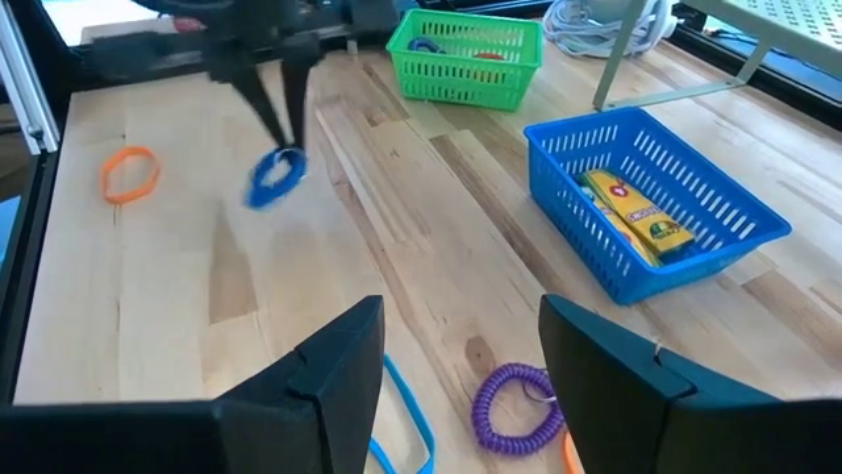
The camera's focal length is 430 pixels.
the blue basket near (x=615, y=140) horizontal offset from tool tip - Right 6 in
lateral correction for the purple coil - Right 1 in
the blue basket depth along approach from the jaw tips - 11 in
the purple coil axial distance ahead of gripper - 3 in
